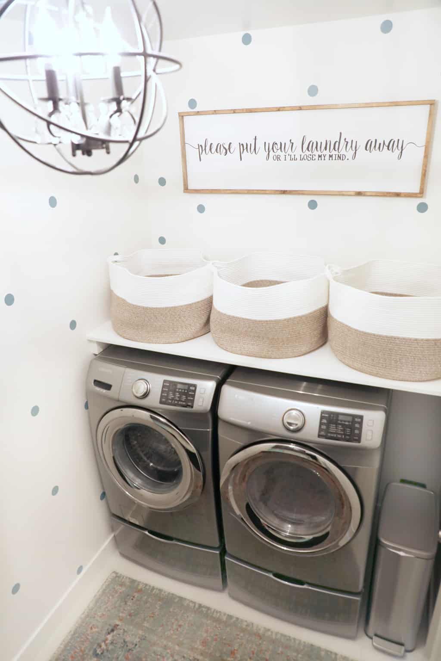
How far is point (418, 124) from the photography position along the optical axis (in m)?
1.46

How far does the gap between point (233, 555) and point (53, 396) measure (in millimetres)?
929

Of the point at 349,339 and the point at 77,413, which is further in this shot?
the point at 77,413

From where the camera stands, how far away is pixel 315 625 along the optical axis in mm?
1690

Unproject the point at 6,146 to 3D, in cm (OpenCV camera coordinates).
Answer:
(-61, -52, 126)

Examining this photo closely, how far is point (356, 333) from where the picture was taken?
1338 mm

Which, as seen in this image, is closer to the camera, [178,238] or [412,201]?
[412,201]

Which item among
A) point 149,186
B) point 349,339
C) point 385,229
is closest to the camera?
point 349,339

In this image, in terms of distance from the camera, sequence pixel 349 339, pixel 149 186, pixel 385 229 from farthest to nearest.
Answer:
1. pixel 149 186
2. pixel 385 229
3. pixel 349 339

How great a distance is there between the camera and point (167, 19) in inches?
57.4

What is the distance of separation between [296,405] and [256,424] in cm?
14

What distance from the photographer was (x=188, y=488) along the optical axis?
1605 millimetres

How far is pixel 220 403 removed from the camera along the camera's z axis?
4.83 feet

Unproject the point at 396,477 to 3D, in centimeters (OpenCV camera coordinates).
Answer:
(76, 64, 192)

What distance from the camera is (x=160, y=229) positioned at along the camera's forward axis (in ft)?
6.57

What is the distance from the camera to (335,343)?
1.43 metres

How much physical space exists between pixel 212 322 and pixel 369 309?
54cm

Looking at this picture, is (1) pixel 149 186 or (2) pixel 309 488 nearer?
(2) pixel 309 488

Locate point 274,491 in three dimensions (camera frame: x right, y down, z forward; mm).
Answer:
(197, 585, 1608)

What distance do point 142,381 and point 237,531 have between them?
670 mm

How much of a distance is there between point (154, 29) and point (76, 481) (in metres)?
1.68

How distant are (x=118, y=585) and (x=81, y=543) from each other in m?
0.26

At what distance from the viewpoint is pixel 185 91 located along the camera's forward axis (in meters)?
1.75
